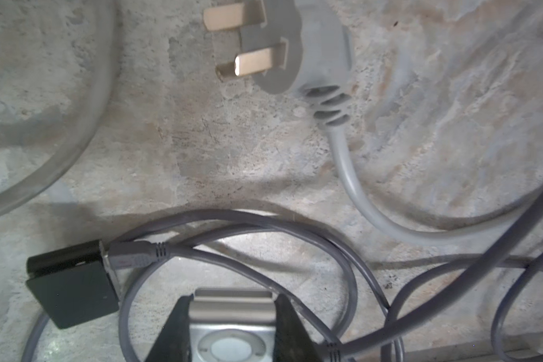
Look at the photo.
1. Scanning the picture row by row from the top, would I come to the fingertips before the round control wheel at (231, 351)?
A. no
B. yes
B
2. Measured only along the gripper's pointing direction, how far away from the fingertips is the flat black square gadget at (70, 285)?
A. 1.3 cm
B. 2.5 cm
A
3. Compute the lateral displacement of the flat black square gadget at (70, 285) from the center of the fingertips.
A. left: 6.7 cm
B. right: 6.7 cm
A
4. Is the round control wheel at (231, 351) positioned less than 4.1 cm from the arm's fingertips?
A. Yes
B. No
A
